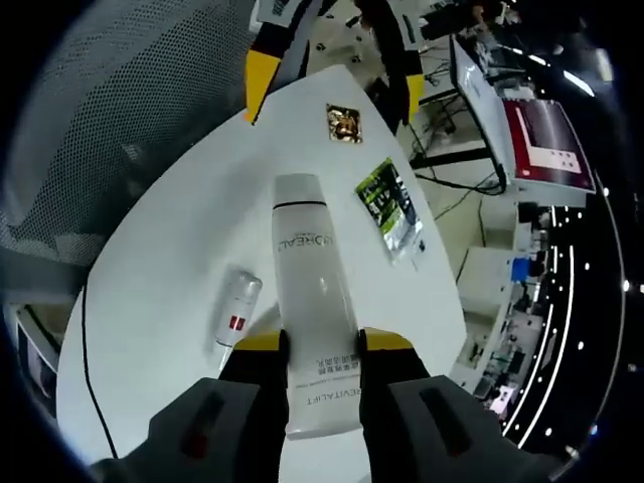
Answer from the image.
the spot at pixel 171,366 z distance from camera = 17.0 centimetres
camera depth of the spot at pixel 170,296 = 17.8 centimetres
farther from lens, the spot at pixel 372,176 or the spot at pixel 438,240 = The spot at pixel 438,240
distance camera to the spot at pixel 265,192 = 23.5 centimetres
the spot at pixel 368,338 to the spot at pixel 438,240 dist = 46.4 centimetres
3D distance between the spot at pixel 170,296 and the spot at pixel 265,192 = 16.0 centimetres
